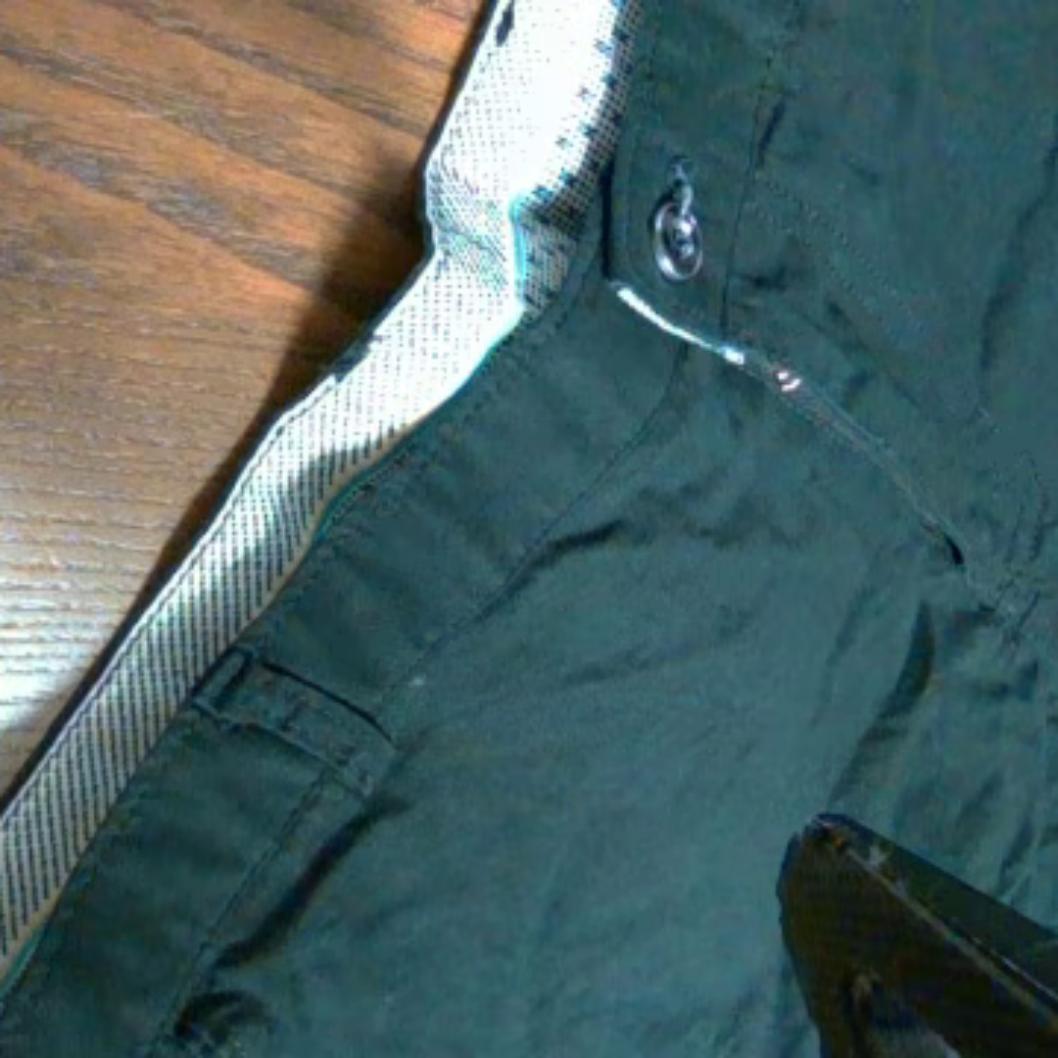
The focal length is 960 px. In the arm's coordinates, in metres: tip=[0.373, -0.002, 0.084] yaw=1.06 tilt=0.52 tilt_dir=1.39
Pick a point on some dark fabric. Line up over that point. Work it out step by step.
Dark fabric: pixel (709, 601)
Where the gripper would land: (138, 581)
Gap right in the picture: about 0.133 m
Gap up in the picture: about -0.022 m
Picture right, in the arm's axes = (cos(yaw), sin(yaw)) = (cos(1.06), sin(1.06)) = (0.489, 0.872)
Picture up, in the arm's axes = (-sin(yaw), cos(yaw)) = (-0.872, 0.489)
Move = gap right * picture right + gap up * picture up = 0.133 * (0.489, 0.872) + (-0.022) * (-0.872, 0.489) = (0.084, 0.105) m
New position = tip + move = (0.373, -0.002) + (0.084, 0.105) = (0.457, 0.103) m
Distance to move = sqrt(0.084^2 + 0.105^2) = 0.134 m
Already lined up (within 0.02 m)? 0.134 >= 0.02, so no
